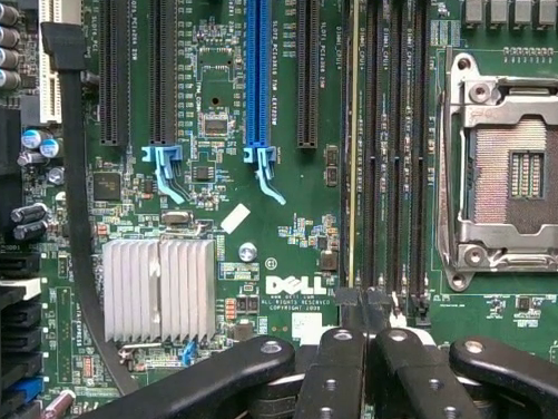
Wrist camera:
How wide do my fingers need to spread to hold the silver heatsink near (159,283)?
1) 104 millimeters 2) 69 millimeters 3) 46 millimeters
3
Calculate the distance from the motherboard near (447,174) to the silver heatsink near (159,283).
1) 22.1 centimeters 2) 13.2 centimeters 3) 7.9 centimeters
2
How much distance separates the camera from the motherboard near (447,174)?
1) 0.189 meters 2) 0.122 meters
1
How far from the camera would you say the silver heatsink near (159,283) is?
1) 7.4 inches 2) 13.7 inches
1
